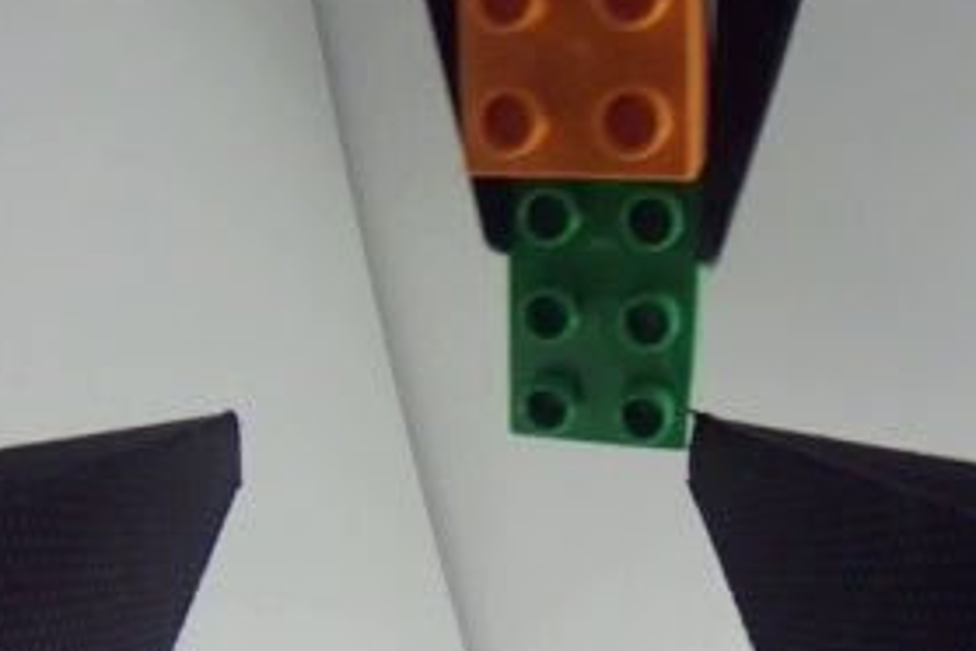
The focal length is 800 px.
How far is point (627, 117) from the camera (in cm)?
10.2
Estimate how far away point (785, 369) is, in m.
0.637
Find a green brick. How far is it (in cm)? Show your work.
Location: (603, 348)
Edge pixels: (512, 309), (697, 320)
Apparent span = √((697 - 512)² + (320 - 309)²) = 185 px
Actual span ≈ 3.0 cm
Distance = focal length · actual span / apparent span = 800 · 3.0 / 185 = 13.0 cm
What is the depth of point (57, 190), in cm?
30.2
